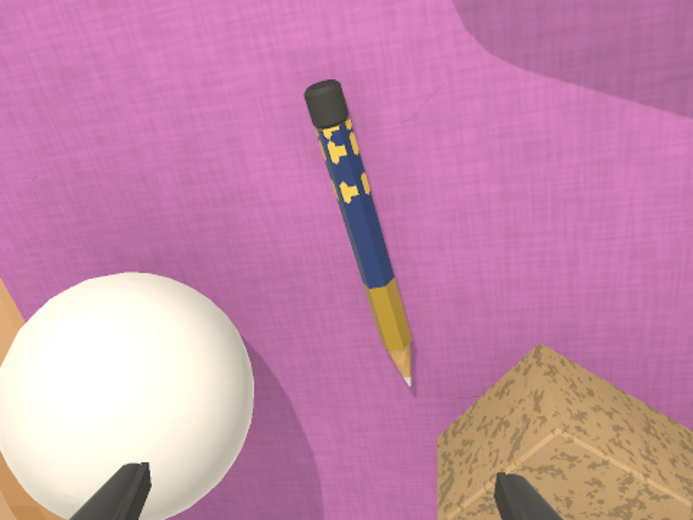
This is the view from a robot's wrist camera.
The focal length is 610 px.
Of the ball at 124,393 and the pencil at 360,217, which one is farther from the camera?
The pencil, it's more distant.
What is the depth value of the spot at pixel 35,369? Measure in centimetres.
13.3 cm or so.
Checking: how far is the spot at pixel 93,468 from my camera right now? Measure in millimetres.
About 130 mm from the camera.
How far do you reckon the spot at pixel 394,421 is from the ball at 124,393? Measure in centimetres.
About 9.8 cm apart.
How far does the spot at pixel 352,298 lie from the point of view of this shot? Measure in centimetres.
The camera is 17.7 cm from the spot at pixel 352,298.
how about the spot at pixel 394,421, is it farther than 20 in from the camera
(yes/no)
No.
